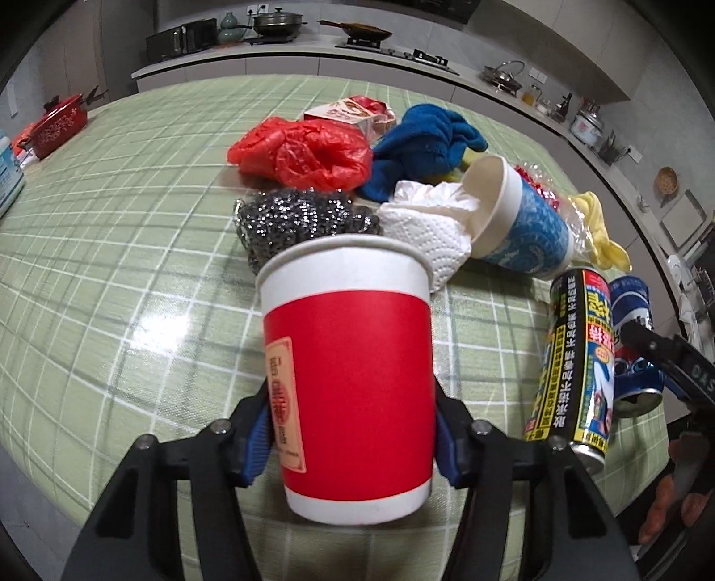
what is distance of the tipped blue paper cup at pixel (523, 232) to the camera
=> 13.9 cm
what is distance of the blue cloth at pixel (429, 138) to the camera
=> 17.1 cm
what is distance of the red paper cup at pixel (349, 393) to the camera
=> 7.6 cm
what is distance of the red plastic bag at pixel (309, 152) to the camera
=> 16.8 cm
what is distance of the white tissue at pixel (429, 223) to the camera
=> 14.7 cm
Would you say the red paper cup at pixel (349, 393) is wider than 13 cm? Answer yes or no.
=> no
